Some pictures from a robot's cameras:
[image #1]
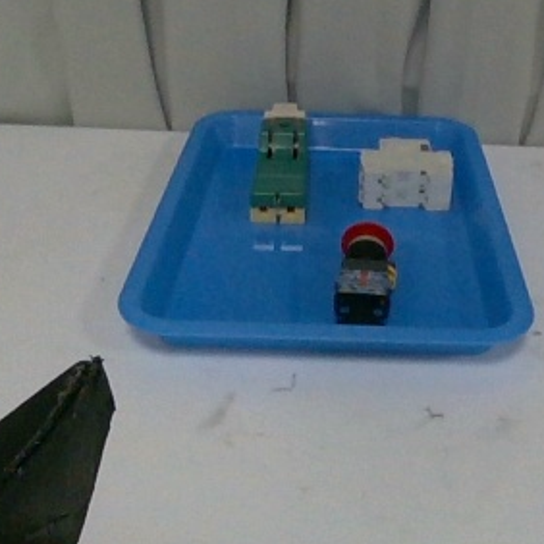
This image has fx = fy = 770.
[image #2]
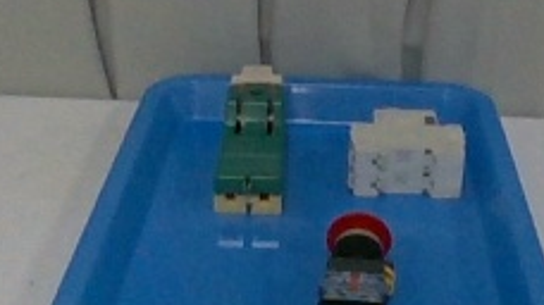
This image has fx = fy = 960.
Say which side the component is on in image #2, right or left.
right
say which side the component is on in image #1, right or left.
right
